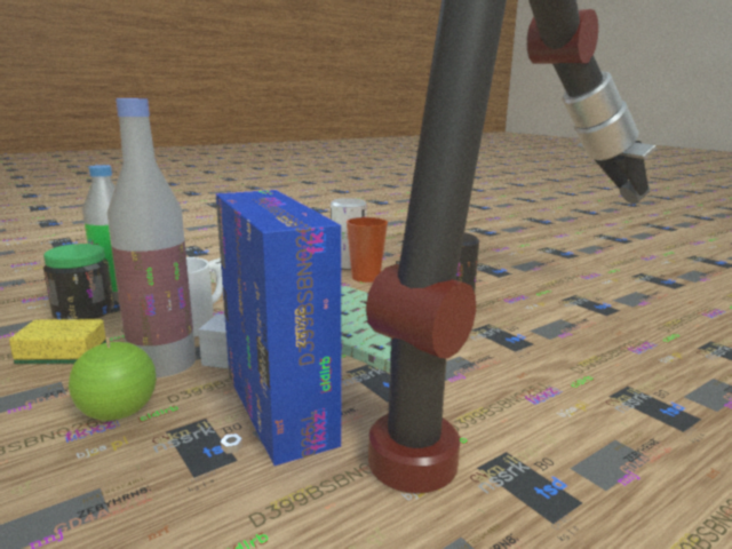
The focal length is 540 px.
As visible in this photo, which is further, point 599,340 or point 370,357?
point 599,340

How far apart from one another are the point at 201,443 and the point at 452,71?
38.8cm

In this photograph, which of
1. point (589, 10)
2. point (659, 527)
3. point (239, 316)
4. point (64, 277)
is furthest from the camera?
point (64, 277)

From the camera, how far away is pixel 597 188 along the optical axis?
1.90m

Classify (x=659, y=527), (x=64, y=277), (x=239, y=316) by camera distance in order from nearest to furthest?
(x=659, y=527) → (x=239, y=316) → (x=64, y=277)

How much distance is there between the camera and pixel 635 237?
1.25m

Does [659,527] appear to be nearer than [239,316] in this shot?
Yes

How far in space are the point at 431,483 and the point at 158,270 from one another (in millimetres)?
354

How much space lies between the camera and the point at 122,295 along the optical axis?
589 mm

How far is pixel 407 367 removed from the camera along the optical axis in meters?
0.42

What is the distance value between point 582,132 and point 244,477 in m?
0.59

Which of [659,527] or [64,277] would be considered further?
[64,277]

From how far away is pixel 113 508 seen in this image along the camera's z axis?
1.387 ft

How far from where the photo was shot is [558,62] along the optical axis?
0.67 meters

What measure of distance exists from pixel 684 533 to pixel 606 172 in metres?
0.51

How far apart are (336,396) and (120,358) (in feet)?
0.70

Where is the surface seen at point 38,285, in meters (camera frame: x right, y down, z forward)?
(-0.541, 0.018, 0.890)

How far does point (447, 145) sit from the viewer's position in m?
0.38

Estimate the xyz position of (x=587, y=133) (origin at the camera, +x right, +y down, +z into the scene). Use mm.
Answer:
(290, -185, 707)

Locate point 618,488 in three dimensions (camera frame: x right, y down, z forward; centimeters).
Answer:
(21.2, 18.0, 45.3)

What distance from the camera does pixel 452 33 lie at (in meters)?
0.37

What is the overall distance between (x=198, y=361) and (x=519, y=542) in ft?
1.36

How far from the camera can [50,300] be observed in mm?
745
